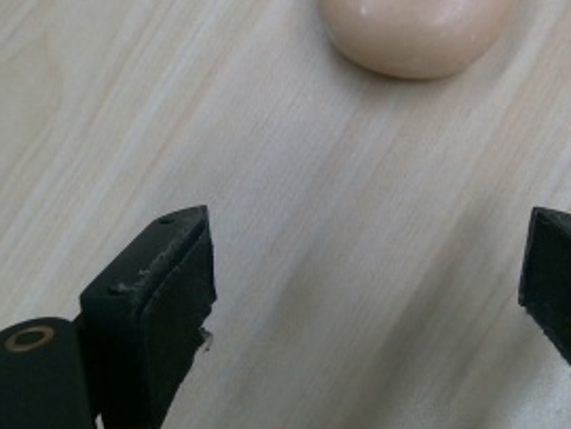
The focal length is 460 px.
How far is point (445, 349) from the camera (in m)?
0.12
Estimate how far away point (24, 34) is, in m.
0.16
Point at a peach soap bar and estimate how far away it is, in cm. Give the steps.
Position in the image: (421, 7)
Edge pixels: (322, 16), (508, 16)
Size in pixels = 508 - 322 = 186 px
Real size ≈ 4.9 cm
Distance = focal length × real size / size in pixels = 460 × 4.9 / 186 = 12.1 cm
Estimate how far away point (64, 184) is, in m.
0.15
